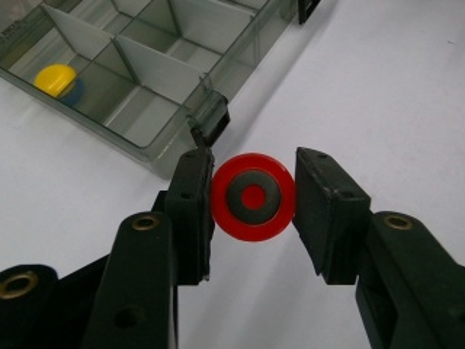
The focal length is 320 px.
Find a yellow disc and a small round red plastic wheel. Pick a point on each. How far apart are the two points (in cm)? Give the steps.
Yellow disc: pixel (55, 76), depth ≈ 20.5 cm
Small round red plastic wheel: pixel (252, 165), depth ≈ 9.4 cm
Gap across the image ≈ 13.6 cm
Depth gap = 20.5 - 9.4 = 11.1 cm
Straight-line distance = sqrt(gap across the image^2 + depth gap^2) = sqrt(13.6^2 + 11.1^2) = 17.6 cm
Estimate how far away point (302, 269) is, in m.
0.156
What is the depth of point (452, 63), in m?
0.197
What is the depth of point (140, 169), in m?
0.190
